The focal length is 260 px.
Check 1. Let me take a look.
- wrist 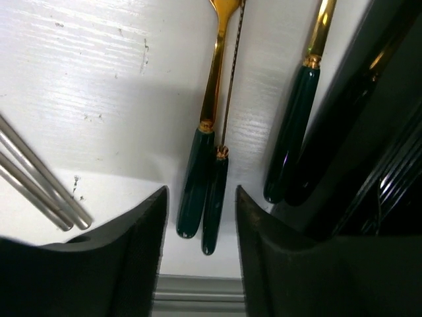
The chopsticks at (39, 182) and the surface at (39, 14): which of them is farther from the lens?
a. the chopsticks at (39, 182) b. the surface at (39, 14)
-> a.
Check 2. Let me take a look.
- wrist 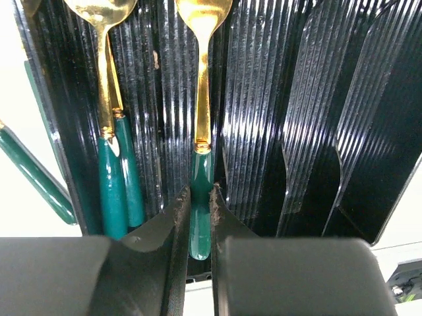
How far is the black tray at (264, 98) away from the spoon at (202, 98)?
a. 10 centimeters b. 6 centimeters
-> b.
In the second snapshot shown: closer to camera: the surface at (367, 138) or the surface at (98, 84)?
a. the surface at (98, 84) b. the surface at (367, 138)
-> a.
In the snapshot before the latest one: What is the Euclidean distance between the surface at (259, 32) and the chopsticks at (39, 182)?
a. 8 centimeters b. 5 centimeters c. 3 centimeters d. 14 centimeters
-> d.
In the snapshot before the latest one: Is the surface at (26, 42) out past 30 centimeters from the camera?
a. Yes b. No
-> b.
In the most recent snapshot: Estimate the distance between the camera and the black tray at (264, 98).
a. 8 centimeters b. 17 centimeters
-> b.
